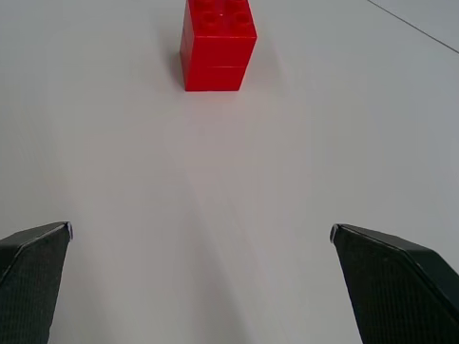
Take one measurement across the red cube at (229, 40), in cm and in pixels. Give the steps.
Actual size: about 3.8 cm
Edges: (181, 40), (256, 40)
Size in pixels = 256 - 181 = 75 px
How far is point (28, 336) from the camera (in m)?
0.073
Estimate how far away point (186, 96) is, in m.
0.202
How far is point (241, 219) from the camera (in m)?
0.168
